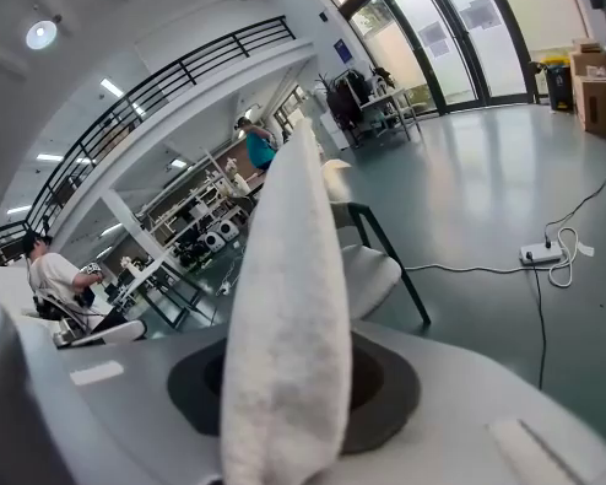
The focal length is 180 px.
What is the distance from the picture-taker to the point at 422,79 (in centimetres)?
211.7

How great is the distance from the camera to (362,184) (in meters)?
2.16

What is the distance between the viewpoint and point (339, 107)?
3028mm

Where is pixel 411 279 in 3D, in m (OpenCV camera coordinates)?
(0.604, 0.215, 0.954)

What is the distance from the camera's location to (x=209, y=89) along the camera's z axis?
2.52 m

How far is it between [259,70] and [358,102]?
2.09 metres

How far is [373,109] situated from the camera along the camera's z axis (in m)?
2.75

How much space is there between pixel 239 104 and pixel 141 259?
706.7cm

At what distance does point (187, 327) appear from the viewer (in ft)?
6.40

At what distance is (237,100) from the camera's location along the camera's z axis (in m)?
3.43

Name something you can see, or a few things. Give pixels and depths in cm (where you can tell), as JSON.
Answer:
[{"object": "chair", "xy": [369, 270], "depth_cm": 62.4}, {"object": "cushion", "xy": [288, 317]}]

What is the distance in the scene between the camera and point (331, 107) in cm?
315.3

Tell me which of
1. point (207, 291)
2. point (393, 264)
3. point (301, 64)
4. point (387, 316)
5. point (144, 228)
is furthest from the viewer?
point (301, 64)

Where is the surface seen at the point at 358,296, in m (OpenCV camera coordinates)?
(0.178, 0.175, 0.577)

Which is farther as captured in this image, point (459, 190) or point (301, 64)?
point (301, 64)

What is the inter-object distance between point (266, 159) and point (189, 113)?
179.8cm

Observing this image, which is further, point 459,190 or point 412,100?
point 412,100

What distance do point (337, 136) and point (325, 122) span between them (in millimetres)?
480
